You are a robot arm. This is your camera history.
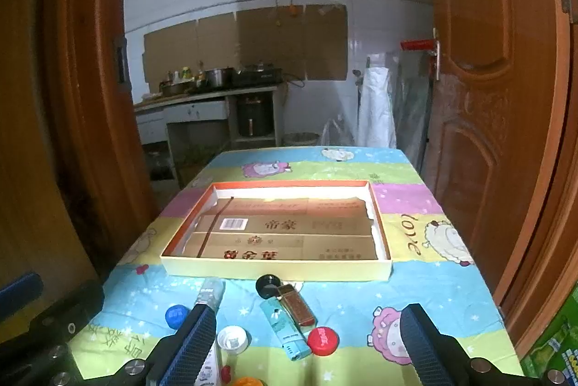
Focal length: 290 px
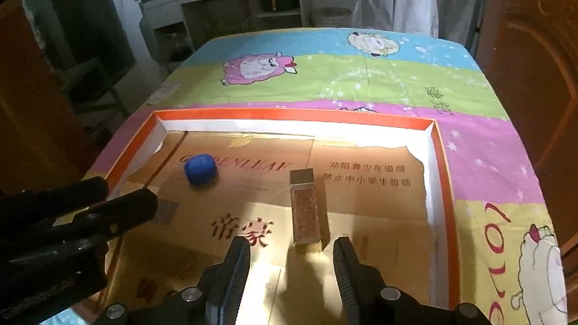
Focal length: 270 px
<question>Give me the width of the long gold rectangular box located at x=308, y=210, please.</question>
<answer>Approximately 1.7 cm.</answer>
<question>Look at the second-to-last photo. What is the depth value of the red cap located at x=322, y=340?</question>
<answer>Somewhere near 25.9 cm.</answer>
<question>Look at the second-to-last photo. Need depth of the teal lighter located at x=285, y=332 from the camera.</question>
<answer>The depth is 27.0 cm.</answer>
